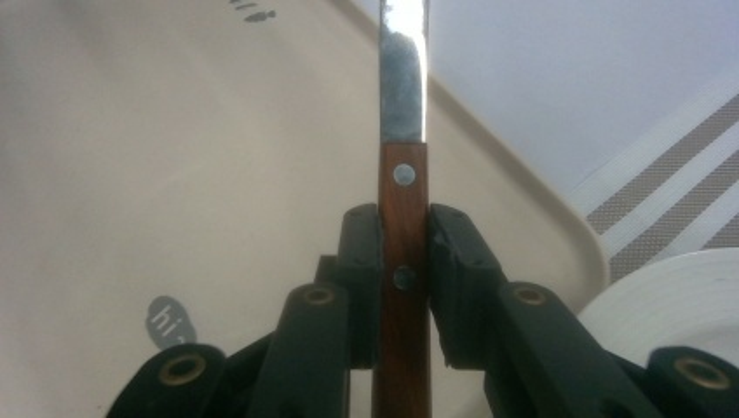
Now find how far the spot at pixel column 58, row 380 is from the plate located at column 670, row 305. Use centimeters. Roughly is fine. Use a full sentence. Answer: The distance separating the plate located at column 670, row 305 and the spot at pixel column 58, row 380 is roughly 27 cm.
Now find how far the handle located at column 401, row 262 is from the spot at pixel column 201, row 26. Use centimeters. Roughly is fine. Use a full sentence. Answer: The distance separating the spot at pixel column 201, row 26 and the handle located at column 401, row 262 is roughly 23 cm.
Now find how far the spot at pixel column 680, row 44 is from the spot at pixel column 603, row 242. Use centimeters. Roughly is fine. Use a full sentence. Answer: The distance separating the spot at pixel column 603, row 242 and the spot at pixel column 680, row 44 is roughly 15 cm.
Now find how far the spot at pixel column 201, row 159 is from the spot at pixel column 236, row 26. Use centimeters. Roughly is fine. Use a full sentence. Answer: The distance separating the spot at pixel column 236, row 26 and the spot at pixel column 201, row 159 is roughly 9 cm.
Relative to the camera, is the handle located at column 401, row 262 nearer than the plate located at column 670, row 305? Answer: Yes
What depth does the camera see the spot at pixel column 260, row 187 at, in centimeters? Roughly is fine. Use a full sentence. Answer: Relative to the camera, the spot at pixel column 260, row 187 sits at a depth of 20 cm.
